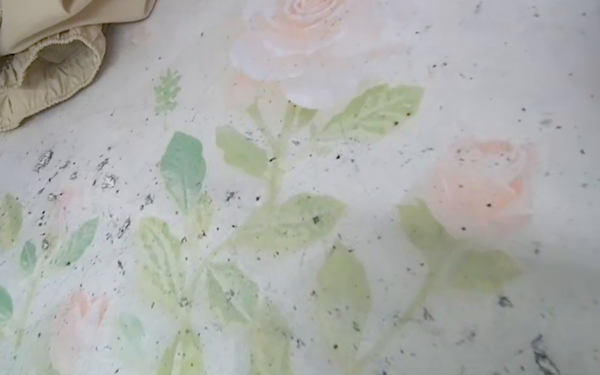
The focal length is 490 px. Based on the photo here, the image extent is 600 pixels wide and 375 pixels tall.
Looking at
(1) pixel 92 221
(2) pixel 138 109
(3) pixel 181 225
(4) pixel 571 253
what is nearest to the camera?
(4) pixel 571 253

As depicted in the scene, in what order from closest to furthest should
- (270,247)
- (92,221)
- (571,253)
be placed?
(571,253) → (270,247) → (92,221)

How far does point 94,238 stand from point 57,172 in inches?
2.66

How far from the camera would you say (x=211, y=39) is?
0.328 metres

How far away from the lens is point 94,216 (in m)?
0.301

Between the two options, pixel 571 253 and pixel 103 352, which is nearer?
pixel 571 253

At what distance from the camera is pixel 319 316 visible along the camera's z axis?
0.235m

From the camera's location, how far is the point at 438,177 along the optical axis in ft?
0.796

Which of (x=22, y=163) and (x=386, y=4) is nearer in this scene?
(x=386, y=4)

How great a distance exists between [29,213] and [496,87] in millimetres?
297

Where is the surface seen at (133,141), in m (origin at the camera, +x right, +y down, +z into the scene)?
(-0.113, -0.029, 0.315)

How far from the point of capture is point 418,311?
224 mm

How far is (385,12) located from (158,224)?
0.177 metres

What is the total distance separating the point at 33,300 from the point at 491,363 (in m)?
0.249

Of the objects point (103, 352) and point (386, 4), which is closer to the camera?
point (103, 352)

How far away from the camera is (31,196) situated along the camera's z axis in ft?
1.070

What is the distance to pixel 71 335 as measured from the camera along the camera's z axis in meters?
0.273

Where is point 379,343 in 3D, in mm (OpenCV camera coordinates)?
(31, 60, 224)

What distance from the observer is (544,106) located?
24.0 centimetres

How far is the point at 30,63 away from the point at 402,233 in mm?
274

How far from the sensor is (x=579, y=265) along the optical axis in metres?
0.213

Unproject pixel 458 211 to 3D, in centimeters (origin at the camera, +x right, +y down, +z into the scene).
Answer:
(6.8, 0.8, 23.5)

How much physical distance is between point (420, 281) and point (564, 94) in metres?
0.104
